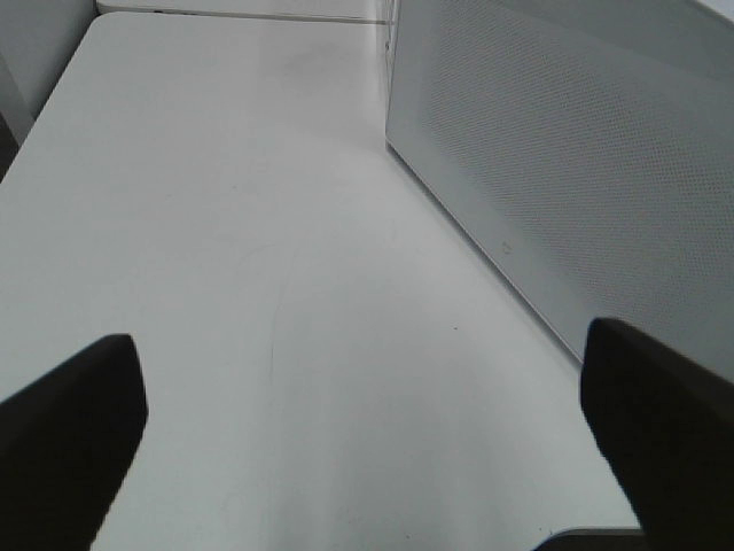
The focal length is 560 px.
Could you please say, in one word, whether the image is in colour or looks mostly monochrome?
Monochrome
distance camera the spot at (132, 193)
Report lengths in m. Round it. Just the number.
0.49
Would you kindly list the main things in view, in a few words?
White surface, grey textured panel, dark gripper fingers
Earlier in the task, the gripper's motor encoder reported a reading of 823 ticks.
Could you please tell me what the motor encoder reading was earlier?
The motor encoder reading was 823 ticks.
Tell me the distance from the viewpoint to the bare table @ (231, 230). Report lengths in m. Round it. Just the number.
0.47
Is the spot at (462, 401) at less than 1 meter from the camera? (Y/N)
Y
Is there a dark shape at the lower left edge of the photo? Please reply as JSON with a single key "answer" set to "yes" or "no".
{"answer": "yes"}
